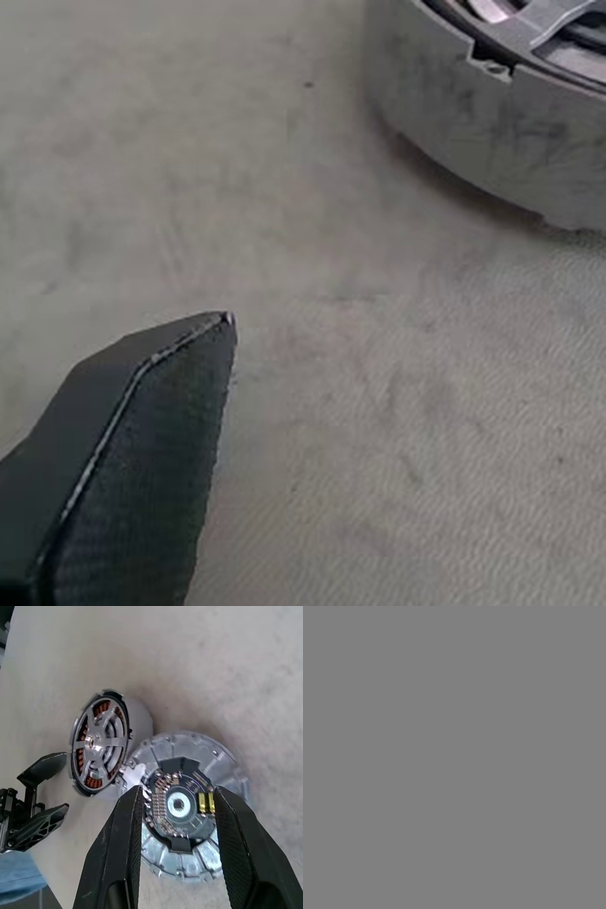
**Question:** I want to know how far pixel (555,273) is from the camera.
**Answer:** 114 mm.

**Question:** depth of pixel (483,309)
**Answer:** 108 mm.

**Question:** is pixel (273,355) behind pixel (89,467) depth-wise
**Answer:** Yes.

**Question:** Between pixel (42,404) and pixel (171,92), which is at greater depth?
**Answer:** Pixel (171,92).

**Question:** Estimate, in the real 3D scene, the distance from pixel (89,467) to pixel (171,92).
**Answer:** 84 mm.

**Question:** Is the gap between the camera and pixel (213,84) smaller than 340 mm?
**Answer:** Yes.

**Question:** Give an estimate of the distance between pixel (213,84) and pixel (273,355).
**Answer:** 57 mm.

